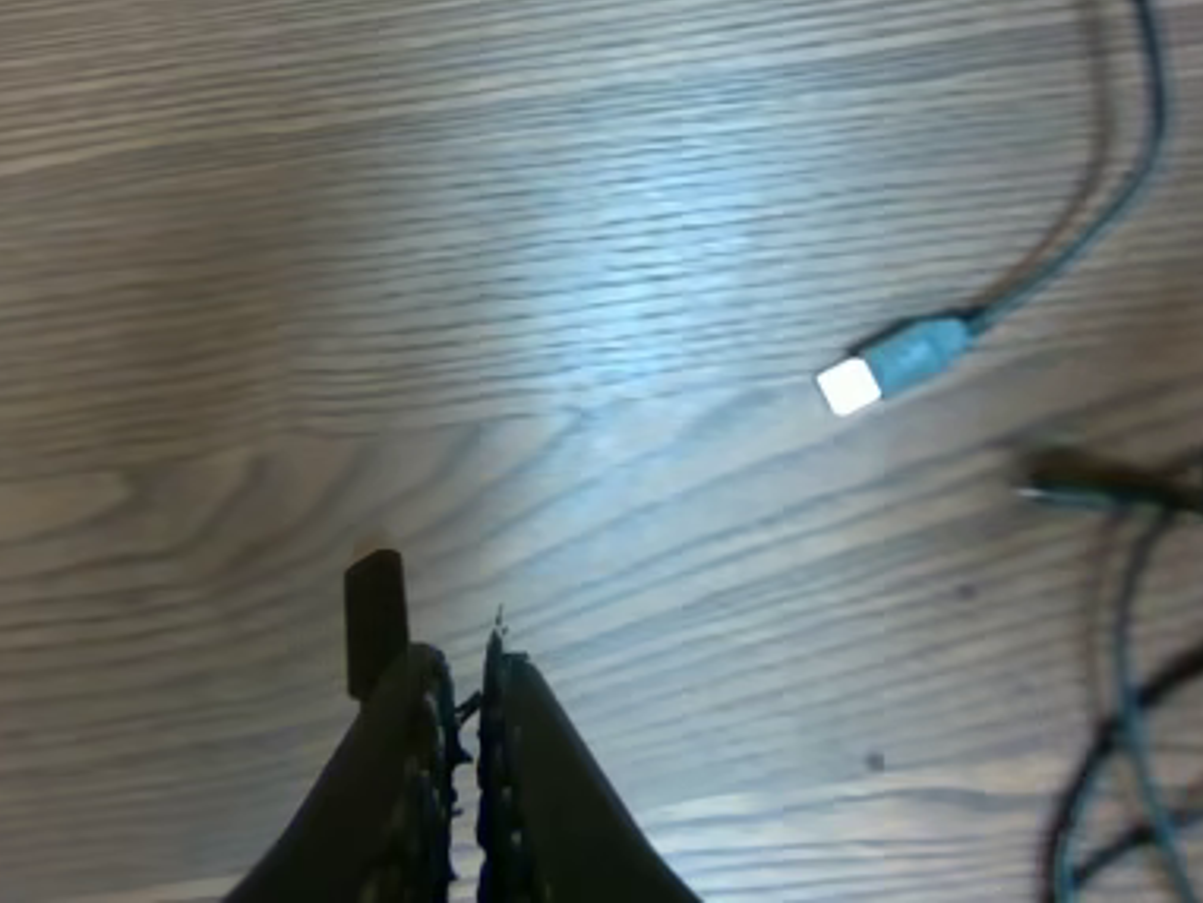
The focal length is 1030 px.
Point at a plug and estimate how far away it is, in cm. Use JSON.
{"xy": [926, 345], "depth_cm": 29.2}
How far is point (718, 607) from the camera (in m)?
0.298
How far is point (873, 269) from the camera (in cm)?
29.5
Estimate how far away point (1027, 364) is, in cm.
29.7
